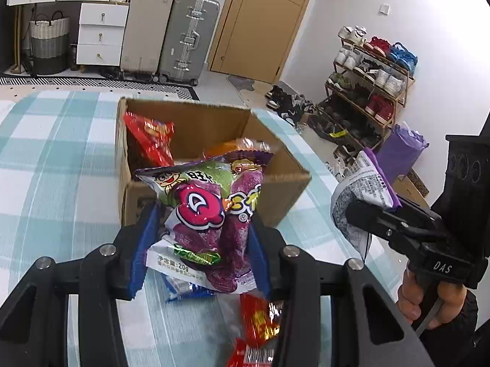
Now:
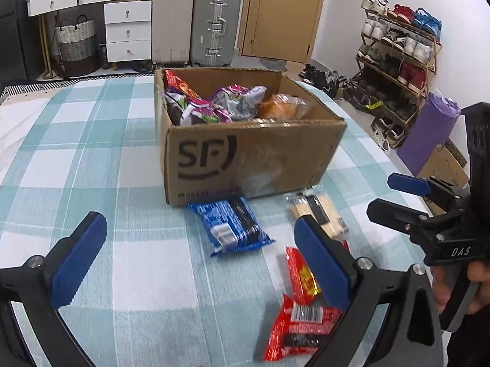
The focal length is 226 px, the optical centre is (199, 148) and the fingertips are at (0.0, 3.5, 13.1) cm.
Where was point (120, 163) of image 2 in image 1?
[78, 193]
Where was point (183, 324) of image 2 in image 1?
[139, 362]
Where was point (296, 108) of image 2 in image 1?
[260, 155]
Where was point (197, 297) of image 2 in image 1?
[154, 337]
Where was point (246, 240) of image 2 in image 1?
[201, 289]
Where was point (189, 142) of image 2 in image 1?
[149, 197]
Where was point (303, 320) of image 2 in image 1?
[255, 362]
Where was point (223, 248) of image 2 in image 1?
[178, 296]
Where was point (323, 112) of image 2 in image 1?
[288, 160]
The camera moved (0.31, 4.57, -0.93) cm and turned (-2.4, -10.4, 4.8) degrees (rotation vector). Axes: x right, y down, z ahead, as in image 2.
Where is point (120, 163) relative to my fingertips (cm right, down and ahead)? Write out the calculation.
Same point in image 1: (78, 193)
Lens distortion: too large to triangulate
Estimated depth ≈ 34.5 cm
Right of the camera ≈ -12.6 cm
Down from the camera ≈ 2.4 cm
From the fingertips = (right, down, depth) - fingertips = (-12.6, 2.4, 34.5) - (0.0, 3.5, 13.1) = (-12.6, -1.1, 21.4) cm
If I closed now, would that point be between the fingertips? no
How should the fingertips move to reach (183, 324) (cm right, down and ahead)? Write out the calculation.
Same point in image 1: (139, 362)
Lens distortion: too large to triangulate
Estimated depth ≈ 17.7 cm
Right of the camera ≈ -1.6 cm
Down from the camera ≈ 17.9 cm
From the fingertips = (right, down, depth) - fingertips = (-1.6, 17.9, 17.7) - (0.0, 3.5, 13.1) = (-1.6, 14.4, 4.6) cm
If I closed now, would that point be between the fingertips? no
